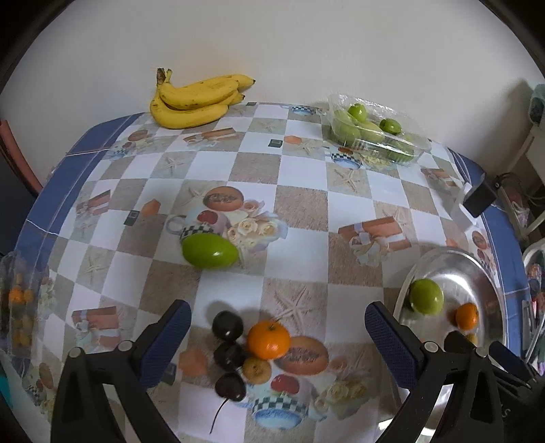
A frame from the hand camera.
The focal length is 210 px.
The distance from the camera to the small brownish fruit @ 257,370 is 150 millimetres.
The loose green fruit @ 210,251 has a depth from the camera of 193 millimetres.
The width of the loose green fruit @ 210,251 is 36 millimetres.
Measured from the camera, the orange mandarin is 156 millimetres away.
